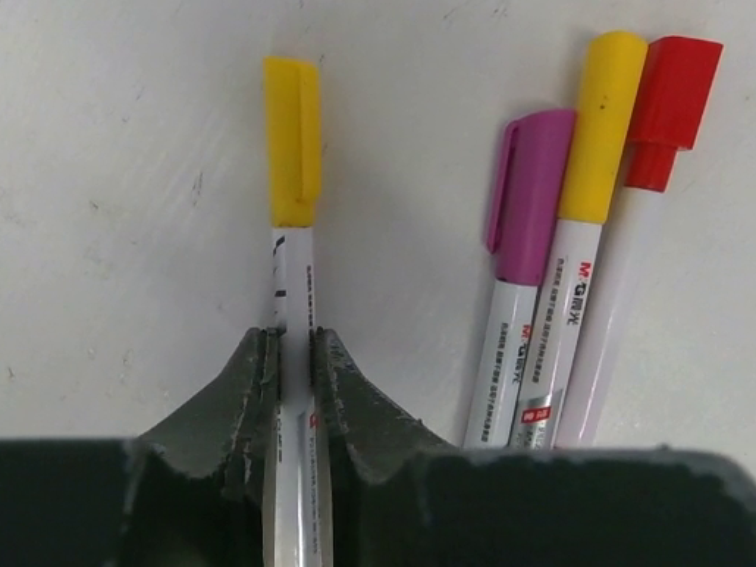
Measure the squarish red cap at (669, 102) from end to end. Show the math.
Physical size ≈ 3.4 cm
Edges: (645, 189), (688, 38)
Apparent size = √((688 - 645)² + (189 - 38)²) = 157 px
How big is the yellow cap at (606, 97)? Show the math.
Physical size ≈ 4.2 cm
Edges: (577, 218), (622, 31)
Apparent size = √((622 - 577)² + (218 - 31)²) = 192 px
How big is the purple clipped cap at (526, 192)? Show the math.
Physical size ≈ 4.0 cm
Edges: (509, 281), (542, 112)
Apparent size = √((542 - 509)² + (281 - 112)²) = 172 px
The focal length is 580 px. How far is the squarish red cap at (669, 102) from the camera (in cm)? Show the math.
Depth = focal length × physical size / apparent size = 580 × 3.4 / 157 = 12.6 cm
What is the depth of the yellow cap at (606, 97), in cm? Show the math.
Depth = focal length × physical size / apparent size = 580 × 4.2 / 192 = 12.7 cm
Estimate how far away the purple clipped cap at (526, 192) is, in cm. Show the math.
Depth = focal length × physical size / apparent size = 580 × 4.0 / 172 = 13.5 cm
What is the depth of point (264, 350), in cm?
12.4
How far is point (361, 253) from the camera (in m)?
0.149
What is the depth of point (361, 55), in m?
0.142
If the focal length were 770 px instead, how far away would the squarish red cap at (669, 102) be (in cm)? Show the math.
Depth = focal length × physical size / apparent size = 770 × 3.4 / 157 = 16.7 cm
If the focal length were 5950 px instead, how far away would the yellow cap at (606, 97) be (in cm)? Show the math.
Depth = focal length × physical size / apparent size = 5950 × 4.2 / 192 = 130.2 cm
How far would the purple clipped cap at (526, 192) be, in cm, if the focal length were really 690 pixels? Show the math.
Depth = focal length × physical size / apparent size = 690 × 4.0 / 172 = 16.0 cm
